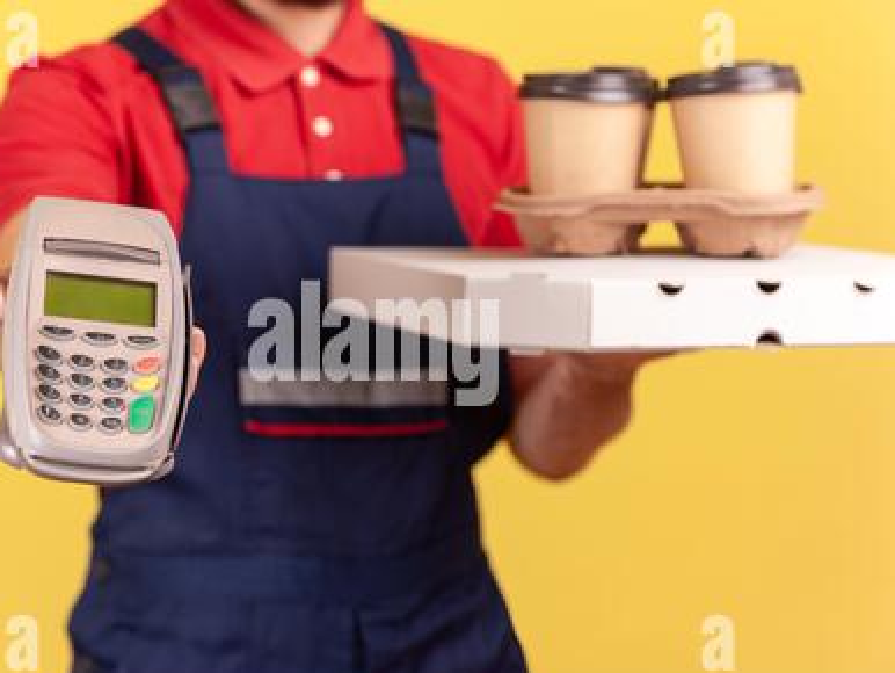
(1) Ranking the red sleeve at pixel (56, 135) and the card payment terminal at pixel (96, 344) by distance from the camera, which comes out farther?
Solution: Farther: the red sleeve
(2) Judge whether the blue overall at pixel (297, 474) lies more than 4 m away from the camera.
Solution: no
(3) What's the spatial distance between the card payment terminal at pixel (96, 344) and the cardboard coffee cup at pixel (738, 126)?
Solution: 0.48 m or so.
